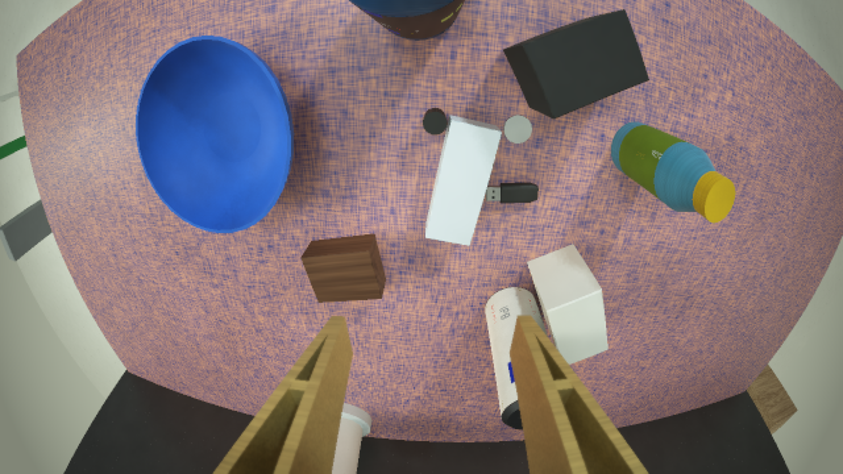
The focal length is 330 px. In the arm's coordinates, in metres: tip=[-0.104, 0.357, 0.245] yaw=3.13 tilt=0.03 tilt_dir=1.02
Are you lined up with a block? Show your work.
Block: pixel (461, 179)
Spot straight below the gripper: (434, 152)
Error right in the image: about 0.020 m
Error up in the image: about -0.014 m
Image right, in the arm's axes = (cos(yaw), sin(yaw)) = (cos(3.13), sin(3.13)) = (-1.000, 0.012)
Image up, in the arm's axes = (-sin(yaw), cos(yaw)) = (-0.012, -1.000)
Move = error right * image right + error up * image up = 0.020 * (-1.000, 0.012) + (-0.014) * (-0.012, -1.000) = (-0.020, 0.014) m
New position = tip + move = (-0.104, 0.357) + (-0.020, 0.014) = (-0.124, 0.371) m
Distance to move = sqrt((-0.020)^2 + 0.014^2) = 0.024 m
Lined up (within 0.02 m)? 0.024 >= 0.02, so no
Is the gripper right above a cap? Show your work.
Cap: pixel (435, 121)
Spot straight below the gripper: (434, 152)
Error right in the image: about 0.002 m
Error up in the image: about 0.028 m
Image right, in the arm's axes = (cos(yaw), sin(yaw)) = (cos(3.13), sin(3.13)) = (-1.000, 0.012)
Image up, in the arm's axes = (-sin(yaw), cos(yaw)) = (-0.012, -1.000)
Move = error right * image right + error up * image up = 0.002 * (-1.000, 0.012) + 0.028 * (-0.012, -1.000) = (-0.002, -0.028) m
New position = tip + move = (-0.104, 0.357) + (-0.002, -0.028) = (-0.106, 0.329) m
Distance to move = sqrt((-0.002)^2 + (-0.028)^2) = 0.028 m
Lined up (within 0.02 m)? 0.028 >= 0.02, so no
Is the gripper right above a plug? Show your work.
Plug: pixel (513, 192)
Spot straight below the gripper: (434, 152)
Error right in the image: about 0.064 m
Error up in the image: about -0.031 m
Image right, in the arm's axes = (cos(yaw), sin(yaw)) = (cos(3.13), sin(3.13)) = (-1.000, 0.012)
Image up, in the arm's axes = (-sin(yaw), cos(yaw)) = (-0.012, -1.000)
Move = error right * image right + error up * image up = 0.064 * (-1.000, 0.012) + (-0.031) * (-0.012, -1.000) = (-0.064, 0.032) m
New position = tip + move = (-0.104, 0.357) + (-0.064, 0.032) = (-0.168, 0.389) m
Distance to move = sqrt((-0.064)^2 + 0.032^2) = 0.072 m
Lined up (within 0.02 m)? 0.072 >= 0.02, so no
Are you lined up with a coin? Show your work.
Coin: pixel (518, 129)
Spot straight below the gripper: (434, 152)
Error right in the image: about 0.067 m
Error up in the image: about 0.020 m
Image right, in the arm's axes = (cos(yaw), sin(yaw)) = (cos(3.13), sin(3.13)) = (-1.000, 0.012)
Image up, in the arm's axes = (-sin(yaw), cos(yaw)) = (-0.012, -1.000)
Move = error right * image right + error up * image up = 0.067 * (-1.000, 0.012) + 0.020 * (-0.012, -1.000) = (-0.067, -0.019) m
New position = tip + move = (-0.104, 0.357) + (-0.067, -0.019) = (-0.171, 0.338) m
Distance to move = sqrt((-0.067)^2 + (-0.019)^2) = 0.070 m
Lined up (within 0.02 m)? 0.070 >= 0.02, so no
